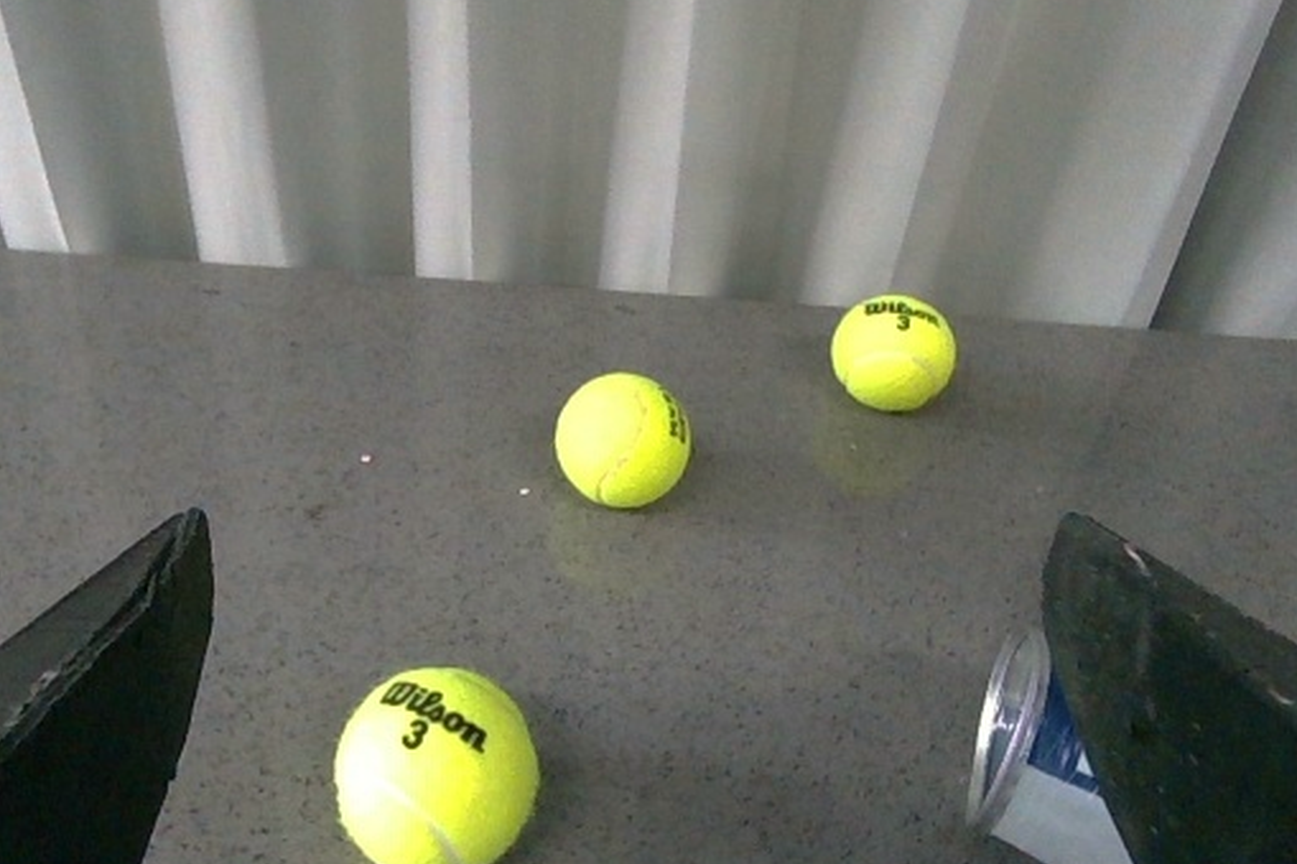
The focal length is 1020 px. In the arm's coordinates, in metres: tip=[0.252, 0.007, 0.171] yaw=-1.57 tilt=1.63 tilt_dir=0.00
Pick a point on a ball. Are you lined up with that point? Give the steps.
Ball: at (434, 758)
Spot straight below the gripper: below the picture
Error right in the picture ≈ -0.032 m
Error up in the picture ≈ 0.150 m
Picture right, in the arm's axes = (cos(yaw), sin(yaw)) = (cos(-1.57), sin(-1.57)) = (0.001, -1.000)
Picture up, in the arm's axes = (-sin(yaw), cos(yaw)) = (1.000, 0.001)
Move = error right × picture right + error up × picture up = -0.032 × (0.001, -1.000) + 0.150 × (1.000, 0.001) = (0.150, 0.032) m
Goal = tip + move = (0.252, 0.007) + (0.150, 0.032) = (0.402, 0.039) m
Distance to move = √(0.150² + 0.032²) = 0.153 m
Lined up (within 0.02 m)? 0.153 ≥ 0.02, so no
